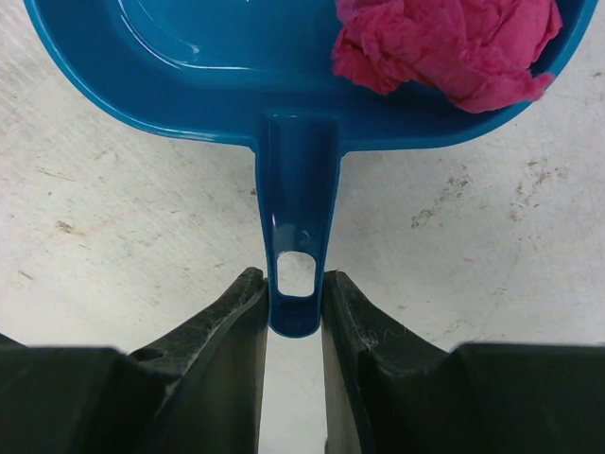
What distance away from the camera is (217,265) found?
181 millimetres

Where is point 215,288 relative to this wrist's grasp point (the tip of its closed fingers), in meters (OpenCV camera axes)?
(-0.038, 0.011, 0.043)

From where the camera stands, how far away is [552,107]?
0.13 metres

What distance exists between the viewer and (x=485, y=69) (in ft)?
0.26

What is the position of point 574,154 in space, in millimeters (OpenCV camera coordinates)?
(95, -25, 142)

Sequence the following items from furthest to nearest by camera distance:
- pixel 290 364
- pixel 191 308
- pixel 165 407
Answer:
1. pixel 290 364
2. pixel 191 308
3. pixel 165 407

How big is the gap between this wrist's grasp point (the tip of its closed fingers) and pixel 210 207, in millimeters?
42

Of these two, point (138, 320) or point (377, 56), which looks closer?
point (377, 56)

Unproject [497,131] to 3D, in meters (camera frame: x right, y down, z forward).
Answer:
(0.065, -0.031, 0.135)

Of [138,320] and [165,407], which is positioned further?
[138,320]

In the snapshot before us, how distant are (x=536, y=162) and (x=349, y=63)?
8.8 centimetres

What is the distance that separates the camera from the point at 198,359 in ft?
0.22

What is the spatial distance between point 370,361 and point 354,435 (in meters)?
0.02

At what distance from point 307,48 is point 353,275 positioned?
10.6cm

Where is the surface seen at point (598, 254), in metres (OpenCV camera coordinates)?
(0.128, 0.012, 0.176)

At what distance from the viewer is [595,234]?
168 mm

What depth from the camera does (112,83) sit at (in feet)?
0.32

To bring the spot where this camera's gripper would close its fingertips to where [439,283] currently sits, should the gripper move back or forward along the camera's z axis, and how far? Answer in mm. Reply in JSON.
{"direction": "forward", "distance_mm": 40}

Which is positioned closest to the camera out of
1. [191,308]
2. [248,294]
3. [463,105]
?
[463,105]

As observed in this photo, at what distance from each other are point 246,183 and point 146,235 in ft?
0.17

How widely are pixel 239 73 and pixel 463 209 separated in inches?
3.90

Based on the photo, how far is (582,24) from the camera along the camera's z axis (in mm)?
81

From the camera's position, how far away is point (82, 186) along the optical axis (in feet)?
0.50

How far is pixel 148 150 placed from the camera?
141 millimetres

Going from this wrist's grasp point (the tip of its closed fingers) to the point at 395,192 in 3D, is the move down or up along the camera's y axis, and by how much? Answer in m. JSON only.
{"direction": "up", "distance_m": 0.031}

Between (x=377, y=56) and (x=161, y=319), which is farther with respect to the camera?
(x=161, y=319)
